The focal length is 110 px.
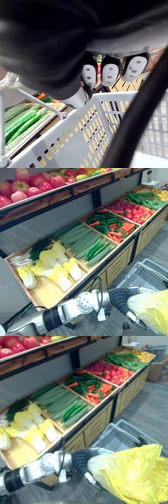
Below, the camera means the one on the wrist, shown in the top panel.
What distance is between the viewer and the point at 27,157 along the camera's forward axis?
174mm

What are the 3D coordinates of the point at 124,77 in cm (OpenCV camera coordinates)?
(4.0, -0.6, 10.2)

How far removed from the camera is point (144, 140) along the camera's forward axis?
0.892ft

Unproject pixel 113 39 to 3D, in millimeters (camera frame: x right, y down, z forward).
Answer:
(17, -27, 63)

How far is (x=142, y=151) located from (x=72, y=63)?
13.61 inches

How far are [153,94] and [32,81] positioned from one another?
70 mm

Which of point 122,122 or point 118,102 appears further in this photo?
point 118,102

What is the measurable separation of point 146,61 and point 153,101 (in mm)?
45

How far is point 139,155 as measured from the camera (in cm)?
28.4

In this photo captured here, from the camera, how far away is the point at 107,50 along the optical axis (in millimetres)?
70

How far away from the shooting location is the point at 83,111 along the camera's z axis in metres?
0.267

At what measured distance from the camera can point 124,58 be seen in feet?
0.282

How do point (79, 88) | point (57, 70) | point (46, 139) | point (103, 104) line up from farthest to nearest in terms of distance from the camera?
point (103, 104), point (46, 139), point (79, 88), point (57, 70)

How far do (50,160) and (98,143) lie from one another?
140mm

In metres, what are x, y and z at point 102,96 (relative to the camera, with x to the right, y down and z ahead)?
(0.051, 0.036, 0.290)

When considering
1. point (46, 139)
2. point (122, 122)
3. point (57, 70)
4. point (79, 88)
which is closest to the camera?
point (122, 122)

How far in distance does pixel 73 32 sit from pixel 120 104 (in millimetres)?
239

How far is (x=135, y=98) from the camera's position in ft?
0.145

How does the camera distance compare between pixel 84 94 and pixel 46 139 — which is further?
pixel 46 139

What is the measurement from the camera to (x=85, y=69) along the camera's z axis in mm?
91

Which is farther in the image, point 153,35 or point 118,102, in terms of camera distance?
point 118,102

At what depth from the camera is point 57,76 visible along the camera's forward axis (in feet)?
0.227

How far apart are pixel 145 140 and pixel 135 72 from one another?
26.9 cm
